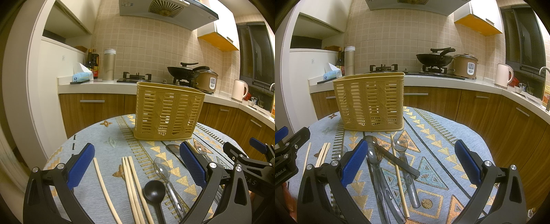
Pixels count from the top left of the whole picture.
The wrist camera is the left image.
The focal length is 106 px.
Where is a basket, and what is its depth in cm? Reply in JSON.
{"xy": [167, 110], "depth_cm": 25.0}
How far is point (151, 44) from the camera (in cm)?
94.5
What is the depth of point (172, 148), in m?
0.250
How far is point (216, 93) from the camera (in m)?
0.994
